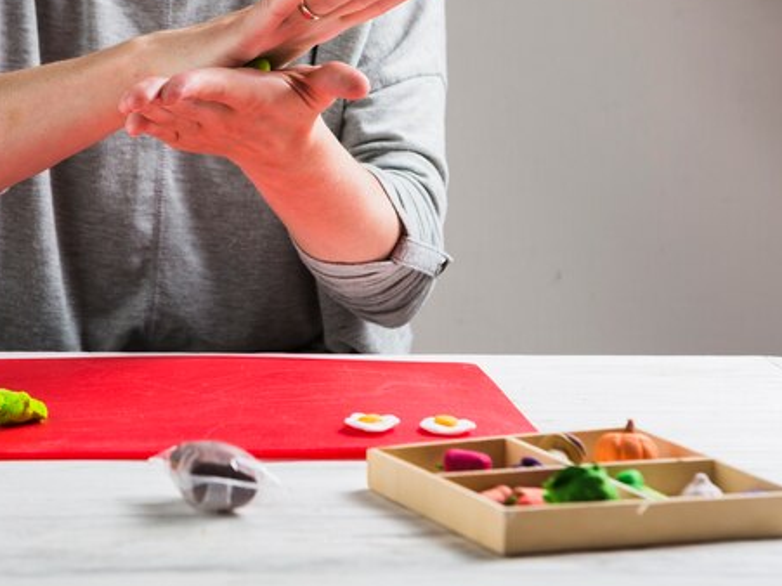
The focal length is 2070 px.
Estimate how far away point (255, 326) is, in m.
1.67
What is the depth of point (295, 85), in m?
1.32
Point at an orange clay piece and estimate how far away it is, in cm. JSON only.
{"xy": [625, 446], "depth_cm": 110.1}
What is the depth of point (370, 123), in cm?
159.3
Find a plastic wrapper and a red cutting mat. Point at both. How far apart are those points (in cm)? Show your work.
Plastic wrapper: at (215, 474), depth ≈ 105.3 cm
Red cutting mat: at (144, 408), depth ≈ 126.0 cm
Difference in the image plane ≈ 4.8 cm
Depth difference = 126.0 − 105.3 = 20.7 cm
Distance = √(difference in the image plane² + depth difference²) = √(4.8² + 20.7²) = 21.2 cm
